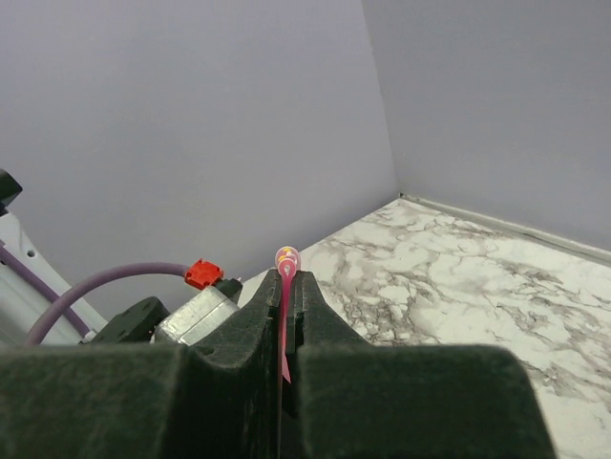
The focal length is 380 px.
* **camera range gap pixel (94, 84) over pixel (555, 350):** 13.8 centimetres
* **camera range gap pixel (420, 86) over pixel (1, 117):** 21.4 centimetres
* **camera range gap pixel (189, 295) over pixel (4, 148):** 22.2 centimetres
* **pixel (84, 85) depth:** 59.1 centimetres
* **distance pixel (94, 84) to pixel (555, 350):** 76.6 centimetres
